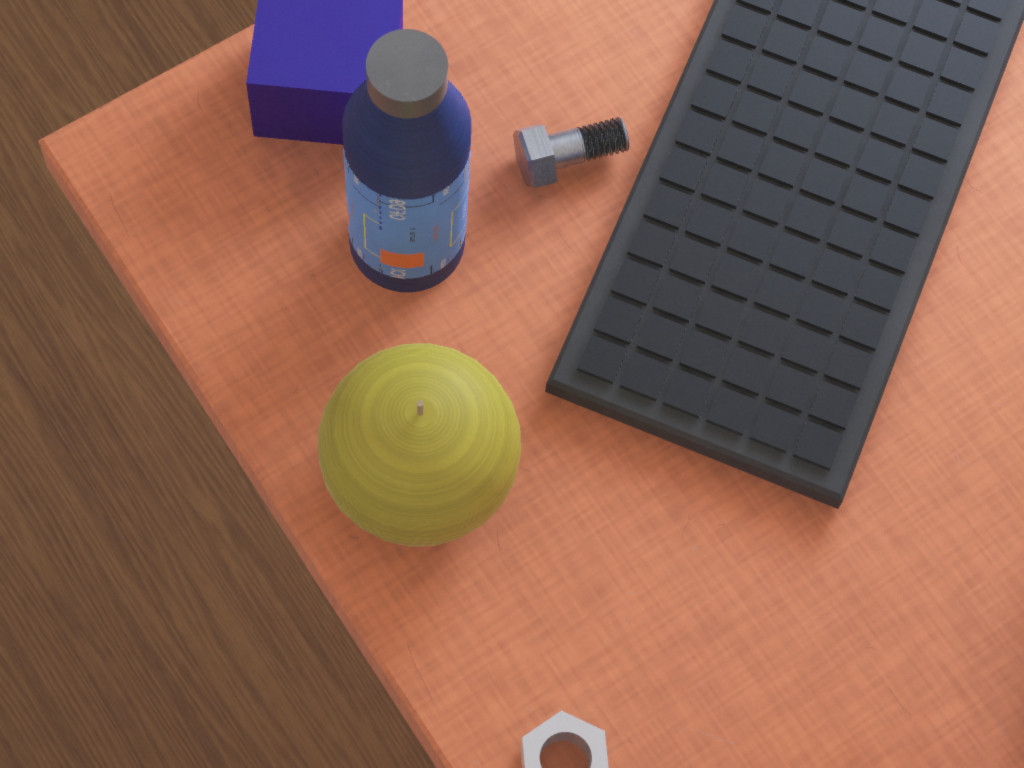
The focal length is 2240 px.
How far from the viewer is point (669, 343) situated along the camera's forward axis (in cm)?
92.4

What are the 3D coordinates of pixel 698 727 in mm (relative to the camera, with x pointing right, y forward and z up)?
(74, 884, -136)

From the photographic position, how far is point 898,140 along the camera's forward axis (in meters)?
0.962

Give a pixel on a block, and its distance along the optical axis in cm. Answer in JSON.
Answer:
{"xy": [311, 63], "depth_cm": 92.9}

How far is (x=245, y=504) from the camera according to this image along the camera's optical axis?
1.619 meters

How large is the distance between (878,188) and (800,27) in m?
0.085

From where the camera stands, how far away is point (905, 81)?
38.31 inches

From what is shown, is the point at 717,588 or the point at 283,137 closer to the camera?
the point at 717,588

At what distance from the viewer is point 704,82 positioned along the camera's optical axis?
0.968 metres

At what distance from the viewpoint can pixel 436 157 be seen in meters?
0.842

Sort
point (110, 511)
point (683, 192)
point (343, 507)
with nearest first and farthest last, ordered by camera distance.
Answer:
point (343, 507)
point (683, 192)
point (110, 511)

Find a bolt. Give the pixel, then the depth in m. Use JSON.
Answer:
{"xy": [565, 148], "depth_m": 0.951}

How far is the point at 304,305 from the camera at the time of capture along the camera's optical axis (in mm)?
941

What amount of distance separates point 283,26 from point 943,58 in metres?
0.289

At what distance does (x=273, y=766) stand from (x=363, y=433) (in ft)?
2.471

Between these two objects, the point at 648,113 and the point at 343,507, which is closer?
the point at 343,507

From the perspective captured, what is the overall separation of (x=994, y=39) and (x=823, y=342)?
6.66 inches

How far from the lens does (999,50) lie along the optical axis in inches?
38.74

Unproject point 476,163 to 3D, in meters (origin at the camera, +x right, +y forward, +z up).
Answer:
(-0.015, 0.969, 0.096)
